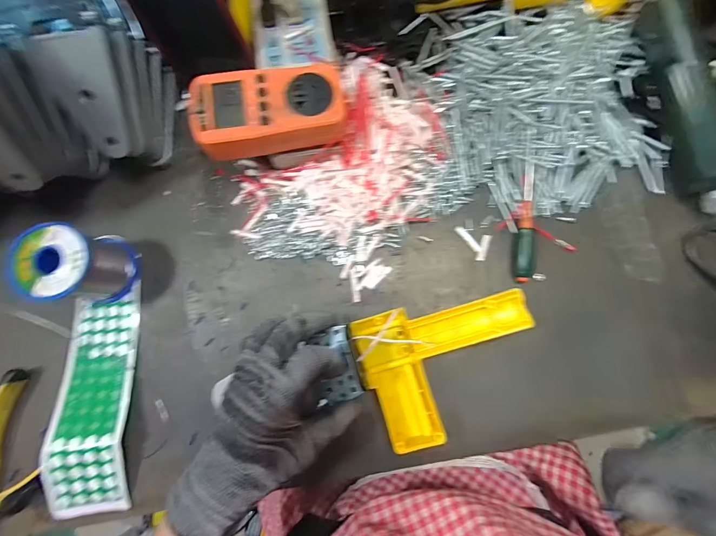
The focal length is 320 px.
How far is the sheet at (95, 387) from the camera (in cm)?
29.4
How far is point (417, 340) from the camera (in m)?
0.26
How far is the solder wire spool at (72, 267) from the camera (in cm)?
29.6
